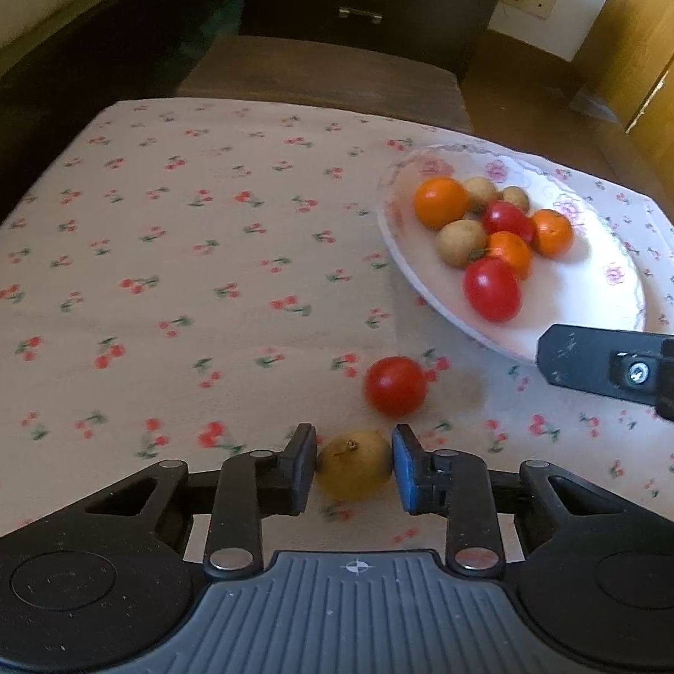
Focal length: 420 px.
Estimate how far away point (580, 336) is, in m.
0.111
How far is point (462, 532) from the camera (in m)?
0.068
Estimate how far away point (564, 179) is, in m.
0.330
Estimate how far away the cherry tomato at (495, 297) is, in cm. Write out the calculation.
True size ≈ 3.5 cm
Opposite edges: (477, 260), (507, 320)
Size in the image = sqrt((507 - 477)^2 + (320 - 260)^2) = 67 px
Depth = focal length * true size / size in the image = 420 * 3.5 / 67 = 21.9 cm
